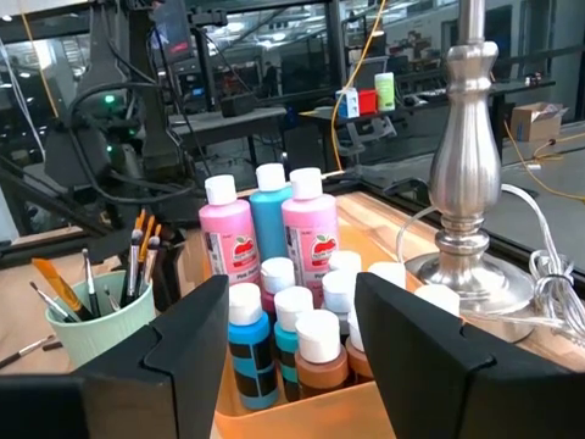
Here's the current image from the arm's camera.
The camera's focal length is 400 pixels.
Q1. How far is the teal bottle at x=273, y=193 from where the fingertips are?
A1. around 28.1 cm

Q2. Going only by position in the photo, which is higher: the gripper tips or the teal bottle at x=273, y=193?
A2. the teal bottle at x=273, y=193

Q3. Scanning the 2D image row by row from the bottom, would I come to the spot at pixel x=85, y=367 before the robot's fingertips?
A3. yes

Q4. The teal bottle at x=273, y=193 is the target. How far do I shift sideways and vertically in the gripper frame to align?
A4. 0.1 cm to the right; 5.5 cm down

